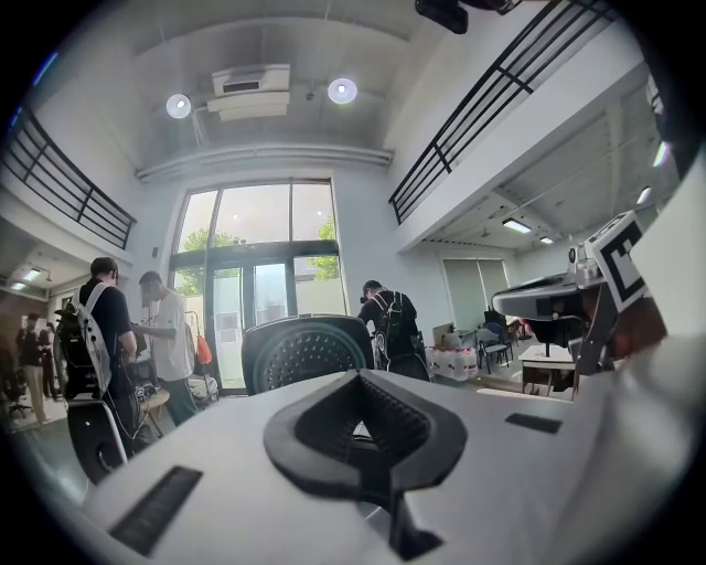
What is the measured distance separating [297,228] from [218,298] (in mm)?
2019

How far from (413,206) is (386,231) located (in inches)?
28.66

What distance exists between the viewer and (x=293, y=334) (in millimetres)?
306

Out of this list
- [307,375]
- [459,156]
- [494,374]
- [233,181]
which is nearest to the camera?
[307,375]

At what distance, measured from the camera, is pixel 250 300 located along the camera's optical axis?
268.7 centimetres

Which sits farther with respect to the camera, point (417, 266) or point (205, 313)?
point (417, 266)

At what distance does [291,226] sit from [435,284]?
325.8 centimetres

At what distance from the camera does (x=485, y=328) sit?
2934 millimetres

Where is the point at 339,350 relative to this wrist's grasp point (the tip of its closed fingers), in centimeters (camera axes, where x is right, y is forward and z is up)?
(-4.4, 22.5, -8.2)

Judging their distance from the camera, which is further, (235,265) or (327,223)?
(327,223)

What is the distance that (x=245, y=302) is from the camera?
2.65 m

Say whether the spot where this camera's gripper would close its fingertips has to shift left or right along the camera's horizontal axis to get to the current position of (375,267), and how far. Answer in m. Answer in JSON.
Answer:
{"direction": "right", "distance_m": 0.356}

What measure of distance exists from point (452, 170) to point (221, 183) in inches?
185.76

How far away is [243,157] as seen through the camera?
2634 mm

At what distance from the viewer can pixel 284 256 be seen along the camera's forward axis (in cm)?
300.4

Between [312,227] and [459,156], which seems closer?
[459,156]

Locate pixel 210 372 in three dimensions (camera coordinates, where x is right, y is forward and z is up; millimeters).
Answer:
(-2544, 2140, -1504)

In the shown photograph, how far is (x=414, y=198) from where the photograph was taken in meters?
2.92

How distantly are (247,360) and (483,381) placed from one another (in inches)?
125.15

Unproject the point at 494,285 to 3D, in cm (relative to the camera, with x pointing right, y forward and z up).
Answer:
(415.1, 417.4, 2.5)

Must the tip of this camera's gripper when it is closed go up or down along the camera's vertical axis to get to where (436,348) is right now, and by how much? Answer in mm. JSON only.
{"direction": "down", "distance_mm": 1052}

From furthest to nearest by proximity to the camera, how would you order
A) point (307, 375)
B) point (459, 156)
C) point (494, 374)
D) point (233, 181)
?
point (233, 181) > point (494, 374) > point (459, 156) > point (307, 375)

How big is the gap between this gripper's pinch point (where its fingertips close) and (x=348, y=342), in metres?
0.24

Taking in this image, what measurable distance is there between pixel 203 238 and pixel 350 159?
3.63 metres

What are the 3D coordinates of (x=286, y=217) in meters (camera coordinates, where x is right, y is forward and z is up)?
(-1.467, 3.180, 1.423)

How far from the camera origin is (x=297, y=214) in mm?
3262

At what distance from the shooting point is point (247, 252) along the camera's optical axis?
2803 mm
